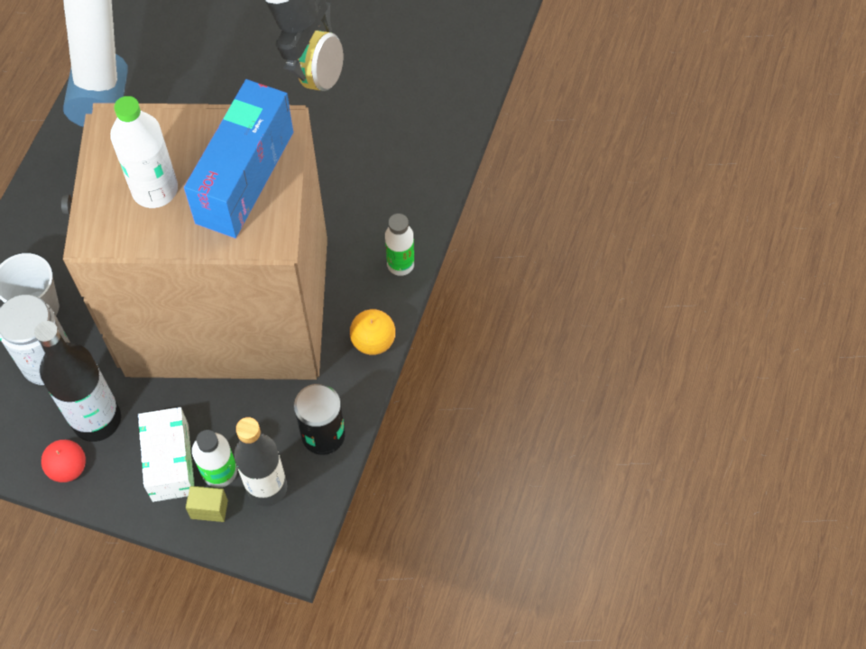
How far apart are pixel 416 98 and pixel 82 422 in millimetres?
795

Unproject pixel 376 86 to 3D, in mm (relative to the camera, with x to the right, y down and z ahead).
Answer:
(-97, -408, 2381)

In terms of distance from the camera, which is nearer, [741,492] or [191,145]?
[191,145]

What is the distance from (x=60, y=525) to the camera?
271.8 cm

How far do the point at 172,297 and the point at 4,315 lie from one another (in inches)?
11.56

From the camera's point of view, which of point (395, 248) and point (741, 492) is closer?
point (395, 248)

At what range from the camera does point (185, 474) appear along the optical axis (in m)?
1.998

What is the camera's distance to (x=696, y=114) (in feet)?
10.308

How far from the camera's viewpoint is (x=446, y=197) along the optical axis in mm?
2281

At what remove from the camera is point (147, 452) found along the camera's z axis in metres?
2.014

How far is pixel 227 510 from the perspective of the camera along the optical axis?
204.3 cm

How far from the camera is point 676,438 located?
9.158ft

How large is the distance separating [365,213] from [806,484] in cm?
109.3

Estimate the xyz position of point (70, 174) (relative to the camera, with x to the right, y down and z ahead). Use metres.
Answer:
(-0.601, -0.249, 2.306)

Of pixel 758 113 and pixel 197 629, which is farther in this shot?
pixel 758 113

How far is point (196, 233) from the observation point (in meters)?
1.835

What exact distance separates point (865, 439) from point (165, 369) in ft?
4.768
